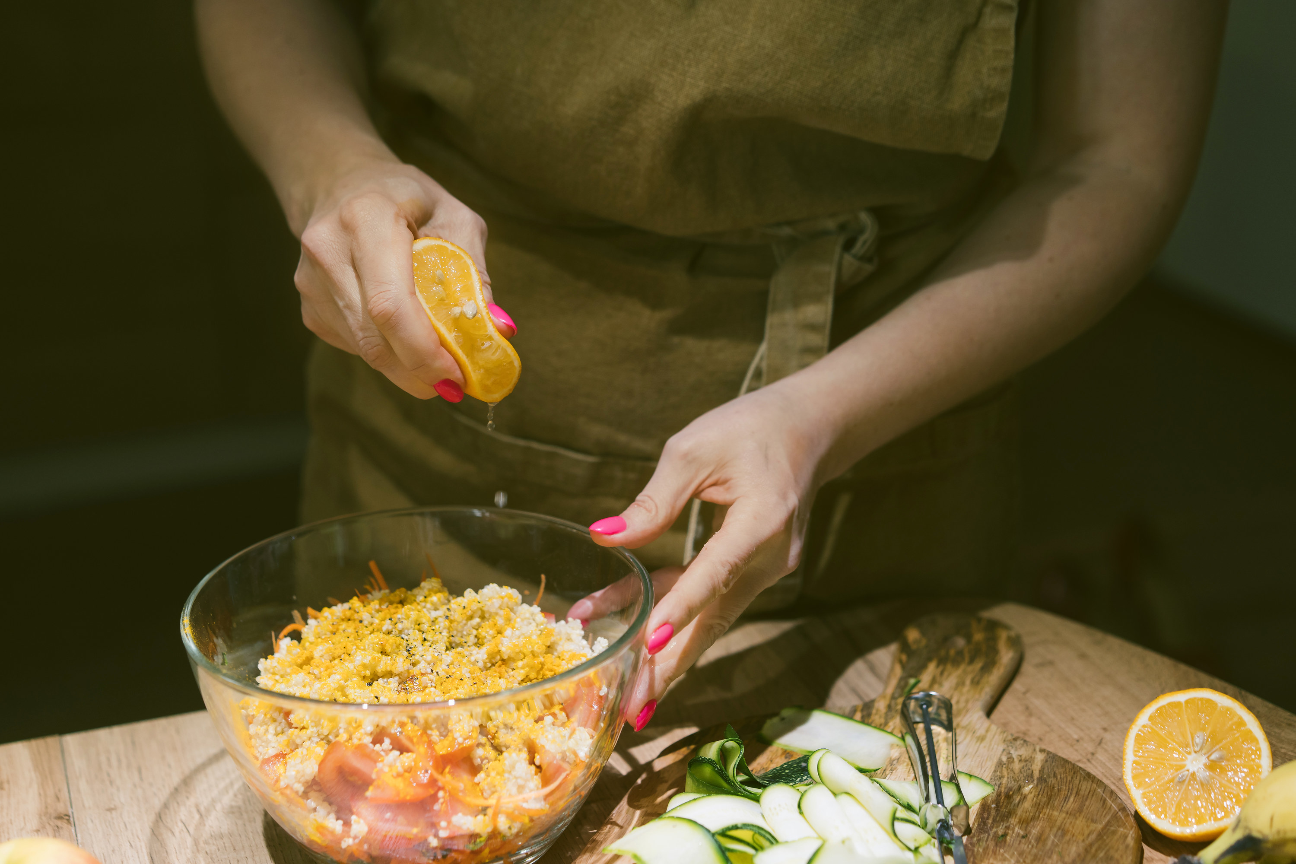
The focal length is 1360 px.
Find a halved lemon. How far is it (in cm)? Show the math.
Position in the image: (464, 319)
Edges: (424, 237), (502, 398)
Span in pixels = sqrt((502 - 424)**2 + (398 - 237)**2) = 179 px
Physical span ~ 8.4 cm
Depth = focal length * physical span / span in pixels = 1360 * 8.4 / 179 = 63.8 cm
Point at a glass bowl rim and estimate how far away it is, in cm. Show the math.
Position in the image: (445, 703)
Edges: (180, 633), (651, 610)
Span in pixels = sqrt((651 - 180)**2 + (633 - 610)**2) = 472 px
Physical span ~ 20.7 cm
Depth = focal length * physical span / span in pixels = 1360 * 20.7 / 472 = 59.6 cm
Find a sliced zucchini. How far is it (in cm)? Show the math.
Position in the image: (830, 736)
Edges: (765, 723), (900, 742)
Span in pixels = sqrt((900 - 765)**2 + (742 - 723)**2) = 136 px
Physical span ~ 7.2 cm
Depth = focal length * physical span / span in pixels = 1360 * 7.2 / 136 = 72.0 cm
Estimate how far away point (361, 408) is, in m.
0.94
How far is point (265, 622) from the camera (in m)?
0.71
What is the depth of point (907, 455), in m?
0.87
